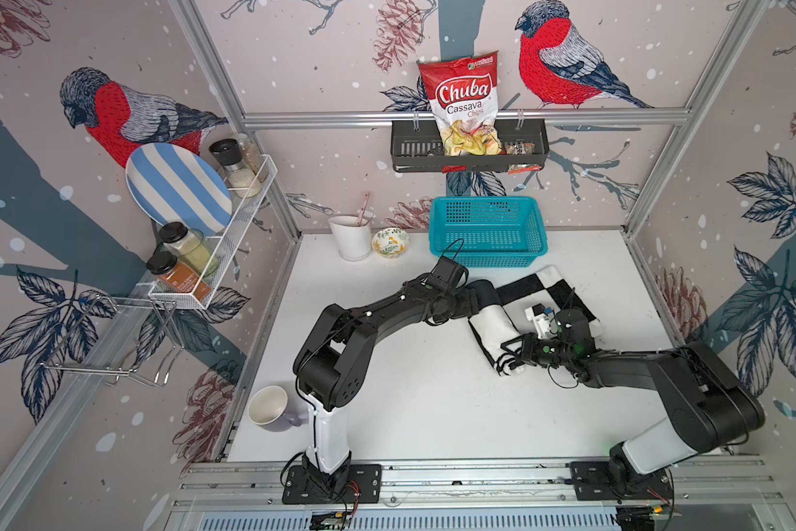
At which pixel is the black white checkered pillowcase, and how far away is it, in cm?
(500, 318), 93.1 cm
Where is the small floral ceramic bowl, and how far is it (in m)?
(391, 243), 1.194 m
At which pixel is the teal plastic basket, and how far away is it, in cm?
(480, 232), 123.2 cm
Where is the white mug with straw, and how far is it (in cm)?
(351, 232), 106.2 cm
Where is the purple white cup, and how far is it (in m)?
(271, 401), 0.778 m
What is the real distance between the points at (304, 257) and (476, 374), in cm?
68.1
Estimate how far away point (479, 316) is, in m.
0.918
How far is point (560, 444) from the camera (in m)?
0.806
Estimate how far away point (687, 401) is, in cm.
46.1
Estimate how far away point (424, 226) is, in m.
1.266
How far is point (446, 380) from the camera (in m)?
0.895
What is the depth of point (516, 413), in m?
0.848
